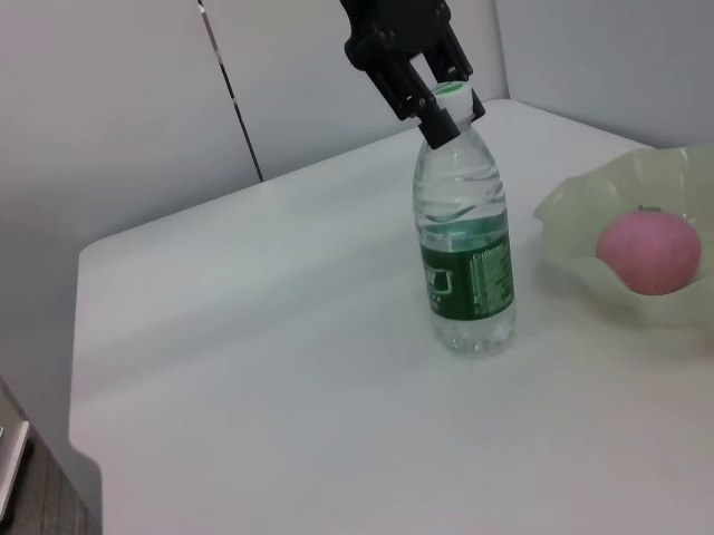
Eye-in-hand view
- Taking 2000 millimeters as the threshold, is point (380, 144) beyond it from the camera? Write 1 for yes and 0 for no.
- 0
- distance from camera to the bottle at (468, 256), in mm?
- That's 429 millimeters.
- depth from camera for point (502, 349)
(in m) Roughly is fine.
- 0.47 meters, roughly.
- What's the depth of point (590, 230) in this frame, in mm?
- I'd estimate 530 millimeters.
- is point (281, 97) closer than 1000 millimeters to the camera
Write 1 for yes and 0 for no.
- 1
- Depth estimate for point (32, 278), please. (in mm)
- Looks like 838 millimeters.
